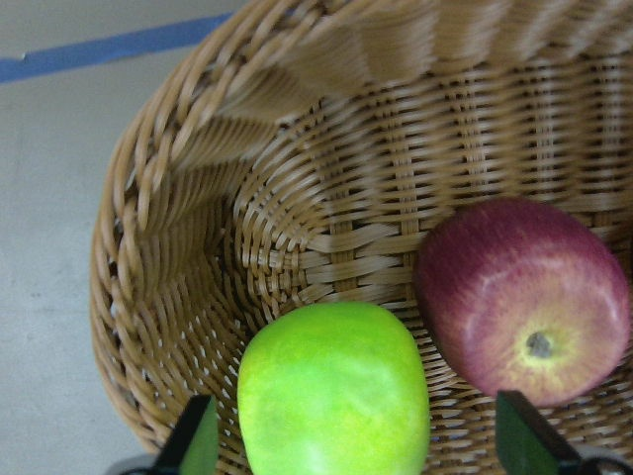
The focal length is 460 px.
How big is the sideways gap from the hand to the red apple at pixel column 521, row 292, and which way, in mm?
Just about 57 millimeters to the right.

